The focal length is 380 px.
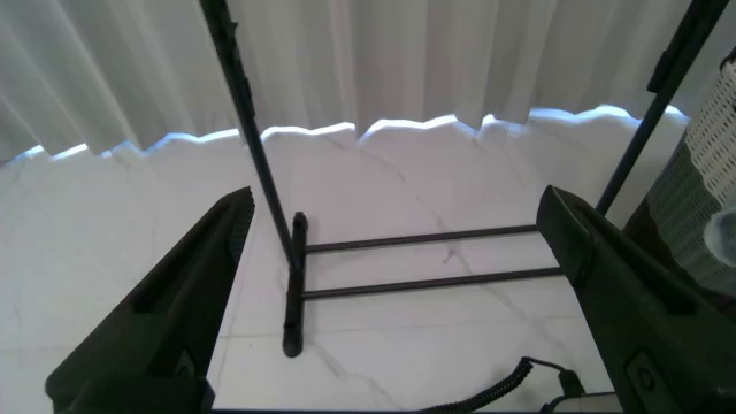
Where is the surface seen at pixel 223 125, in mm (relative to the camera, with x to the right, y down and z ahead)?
(-534, -307, 1390)

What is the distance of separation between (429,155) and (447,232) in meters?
0.369

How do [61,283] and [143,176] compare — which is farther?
[143,176]

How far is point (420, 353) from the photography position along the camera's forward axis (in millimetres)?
781

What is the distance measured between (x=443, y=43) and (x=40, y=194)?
1.422m

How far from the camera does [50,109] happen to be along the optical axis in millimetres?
1266

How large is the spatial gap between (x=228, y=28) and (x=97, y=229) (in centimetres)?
94.1

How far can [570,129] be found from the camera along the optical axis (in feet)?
4.481

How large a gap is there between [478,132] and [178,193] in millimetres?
1059

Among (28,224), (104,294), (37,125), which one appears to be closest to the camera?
(104,294)

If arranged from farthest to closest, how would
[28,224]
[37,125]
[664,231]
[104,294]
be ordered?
[37,125], [28,224], [104,294], [664,231]

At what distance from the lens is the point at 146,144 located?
53.89 inches

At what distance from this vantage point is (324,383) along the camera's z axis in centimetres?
74.7

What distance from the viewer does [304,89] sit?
1.305m

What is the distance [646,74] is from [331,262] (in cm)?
124.7

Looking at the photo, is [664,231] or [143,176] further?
[143,176]

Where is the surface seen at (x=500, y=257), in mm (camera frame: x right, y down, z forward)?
(343, 126, 951)

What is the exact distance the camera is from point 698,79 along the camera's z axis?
4.207 ft

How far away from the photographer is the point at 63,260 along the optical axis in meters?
1.014

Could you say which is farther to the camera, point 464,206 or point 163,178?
point 163,178

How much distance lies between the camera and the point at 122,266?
991mm

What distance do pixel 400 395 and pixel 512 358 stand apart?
0.243m

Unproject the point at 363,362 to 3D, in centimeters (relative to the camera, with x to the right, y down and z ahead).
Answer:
(-0.5, 32.3, 77.3)
